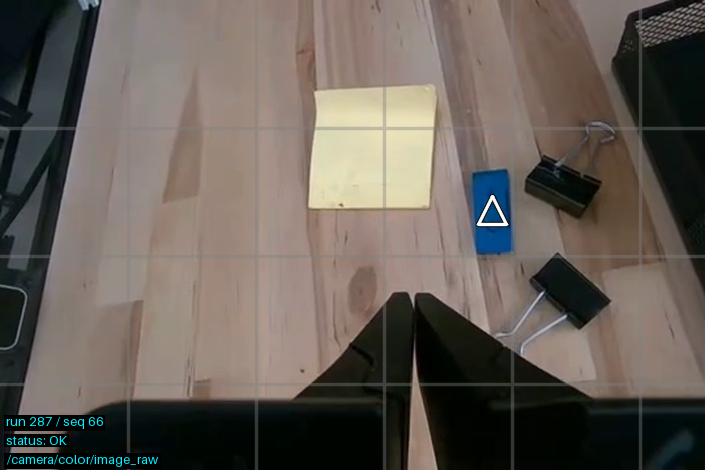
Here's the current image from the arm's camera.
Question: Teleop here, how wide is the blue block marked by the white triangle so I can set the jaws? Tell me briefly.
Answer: Around 0.02 m, I'd say.

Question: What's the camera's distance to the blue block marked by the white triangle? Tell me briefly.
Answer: About 0.23 m from the camera.

